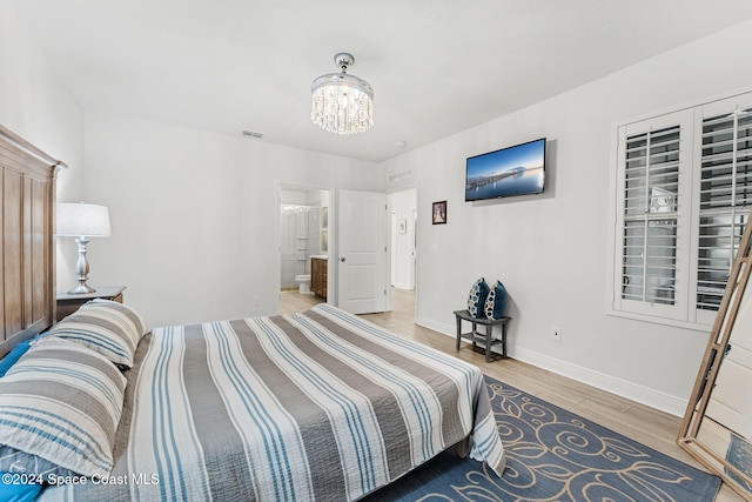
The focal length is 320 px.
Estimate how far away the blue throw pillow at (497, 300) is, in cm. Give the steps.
Edge pixels: (500, 281), (492, 319)
Real span ≈ 39.9 cm
Span in the image = sqrt((500 - 492)^2 + (319 - 281)^2) = 39 px
Distance = focal length * real span / span in the image = 320 * 39.9 / 39 = 327.4 cm
